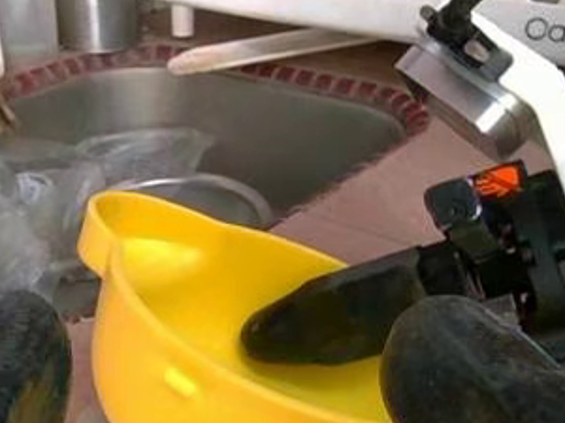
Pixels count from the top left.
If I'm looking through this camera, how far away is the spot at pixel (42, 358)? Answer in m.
I'd estimate 0.086 metres.
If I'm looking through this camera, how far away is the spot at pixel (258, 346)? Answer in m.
I'd estimate 0.262 metres.
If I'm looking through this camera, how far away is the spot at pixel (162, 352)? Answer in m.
I'd estimate 0.181 metres.
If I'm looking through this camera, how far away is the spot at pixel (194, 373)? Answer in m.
I'd estimate 0.177 metres.
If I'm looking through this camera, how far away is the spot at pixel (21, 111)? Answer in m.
I'd estimate 0.638 metres.
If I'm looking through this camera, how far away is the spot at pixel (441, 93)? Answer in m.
I'd estimate 0.237 metres.
